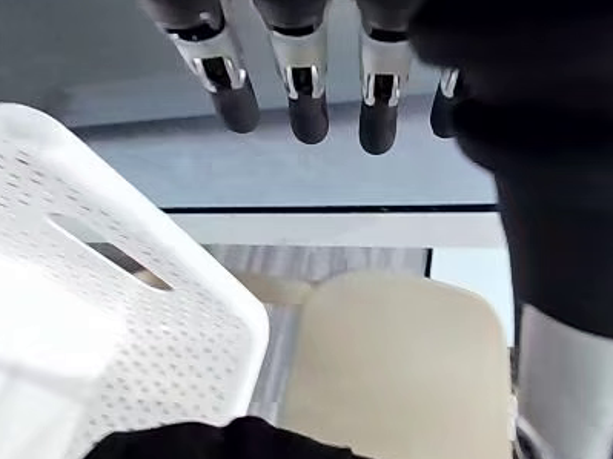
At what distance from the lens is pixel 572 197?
82mm

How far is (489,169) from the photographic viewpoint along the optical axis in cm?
9.2

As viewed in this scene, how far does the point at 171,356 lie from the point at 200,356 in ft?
0.08

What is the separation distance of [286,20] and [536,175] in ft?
0.25

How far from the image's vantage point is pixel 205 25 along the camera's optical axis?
13.7 cm

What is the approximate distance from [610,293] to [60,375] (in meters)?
0.39

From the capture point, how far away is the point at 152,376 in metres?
0.39

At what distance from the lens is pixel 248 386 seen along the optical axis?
36.2 centimetres

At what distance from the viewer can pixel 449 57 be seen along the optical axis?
0.274 feet

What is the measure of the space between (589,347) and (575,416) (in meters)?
0.03

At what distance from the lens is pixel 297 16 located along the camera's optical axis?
0.386 feet

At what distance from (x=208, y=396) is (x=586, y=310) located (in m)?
0.32

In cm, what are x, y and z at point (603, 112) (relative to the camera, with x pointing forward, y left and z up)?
(7.3, -5.1, 2.0)

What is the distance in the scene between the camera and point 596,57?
0.220 ft

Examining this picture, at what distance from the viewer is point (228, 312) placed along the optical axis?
0.35 m

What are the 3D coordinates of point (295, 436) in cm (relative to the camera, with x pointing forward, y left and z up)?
(19.6, 0.4, -8.6)

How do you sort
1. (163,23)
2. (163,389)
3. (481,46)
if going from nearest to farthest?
(481,46), (163,23), (163,389)

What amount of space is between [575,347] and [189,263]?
0.785 feet

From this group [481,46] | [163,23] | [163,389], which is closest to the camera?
[481,46]

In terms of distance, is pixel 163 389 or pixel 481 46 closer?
pixel 481 46

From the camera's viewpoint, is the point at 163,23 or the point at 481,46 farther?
the point at 163,23

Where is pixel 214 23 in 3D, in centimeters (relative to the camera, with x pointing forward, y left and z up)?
(13.8, 2.6, 6.0)
